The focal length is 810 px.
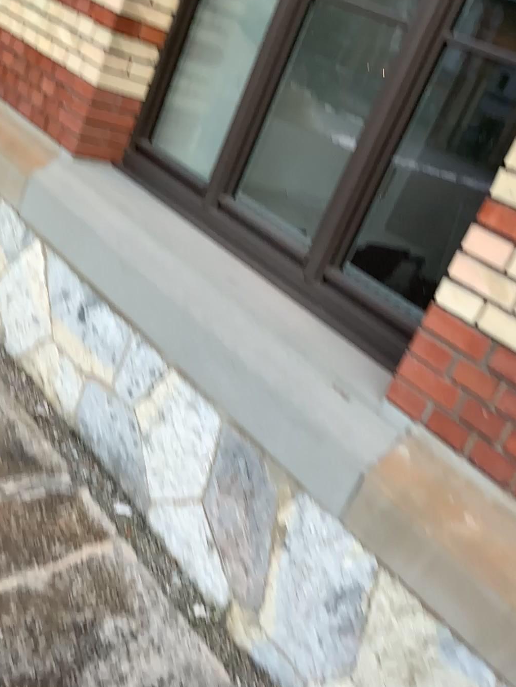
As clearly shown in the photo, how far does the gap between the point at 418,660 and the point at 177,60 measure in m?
2.41

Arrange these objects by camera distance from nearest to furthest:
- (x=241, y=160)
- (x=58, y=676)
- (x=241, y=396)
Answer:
(x=58, y=676), (x=241, y=396), (x=241, y=160)

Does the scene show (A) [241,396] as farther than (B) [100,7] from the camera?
No

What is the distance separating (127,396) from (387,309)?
2.98ft

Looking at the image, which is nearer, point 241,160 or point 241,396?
point 241,396

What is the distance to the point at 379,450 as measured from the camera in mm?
2076

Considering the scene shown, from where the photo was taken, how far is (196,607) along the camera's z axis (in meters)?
2.41

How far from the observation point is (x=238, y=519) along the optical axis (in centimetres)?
238

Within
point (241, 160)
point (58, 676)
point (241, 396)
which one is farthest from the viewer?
point (241, 160)

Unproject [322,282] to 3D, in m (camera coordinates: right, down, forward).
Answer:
(0.21, -0.20, 2.61)

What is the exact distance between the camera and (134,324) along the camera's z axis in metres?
2.69

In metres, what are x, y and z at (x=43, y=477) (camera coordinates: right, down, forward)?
(-0.70, 0.44, 2.68)

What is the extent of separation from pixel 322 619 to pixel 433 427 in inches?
22.7

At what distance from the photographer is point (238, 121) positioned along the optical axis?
9.22 ft

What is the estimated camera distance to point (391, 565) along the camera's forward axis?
200 cm

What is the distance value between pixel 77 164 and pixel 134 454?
123cm

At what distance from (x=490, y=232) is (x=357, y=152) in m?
0.70

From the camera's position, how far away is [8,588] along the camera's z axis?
86.2 inches

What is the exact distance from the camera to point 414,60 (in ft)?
7.66

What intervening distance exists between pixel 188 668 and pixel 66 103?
7.07ft

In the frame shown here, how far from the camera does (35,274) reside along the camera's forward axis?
3175 mm

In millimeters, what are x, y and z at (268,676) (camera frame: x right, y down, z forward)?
(28, 890, 2256)
